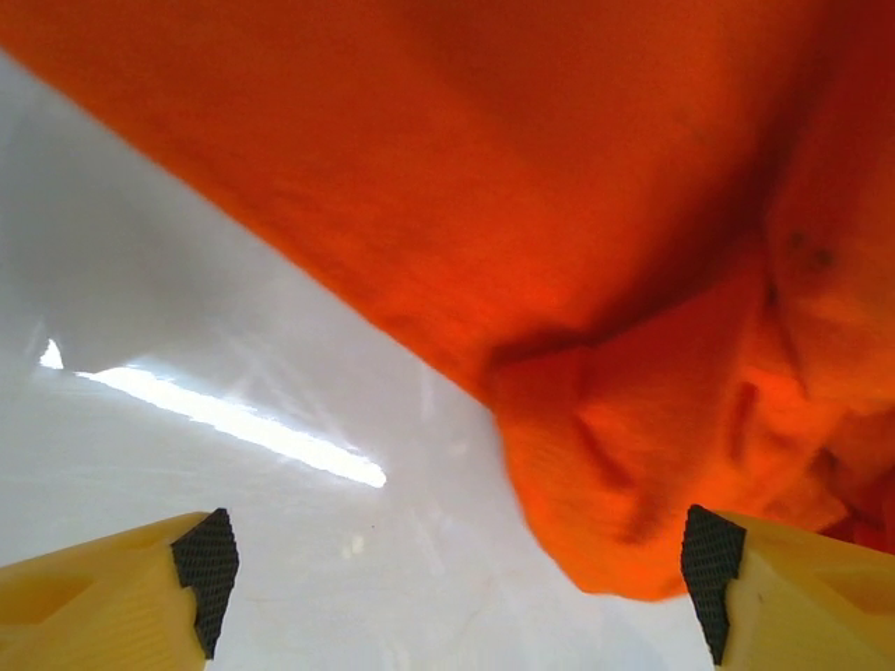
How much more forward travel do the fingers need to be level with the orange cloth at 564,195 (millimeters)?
72 millimeters along the approach axis.
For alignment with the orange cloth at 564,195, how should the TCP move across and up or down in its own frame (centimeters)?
It's 2.7 centimeters right and 4.4 centimeters up in the gripper's frame.
